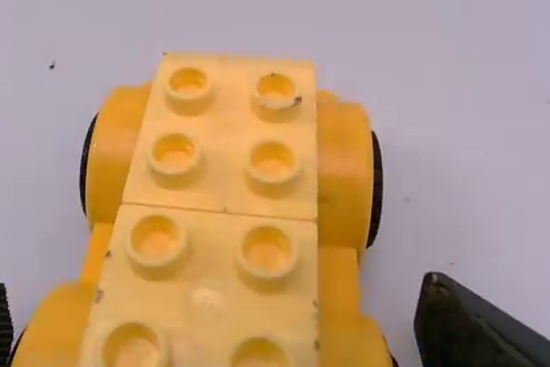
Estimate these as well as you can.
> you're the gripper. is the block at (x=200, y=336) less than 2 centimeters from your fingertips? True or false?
False.
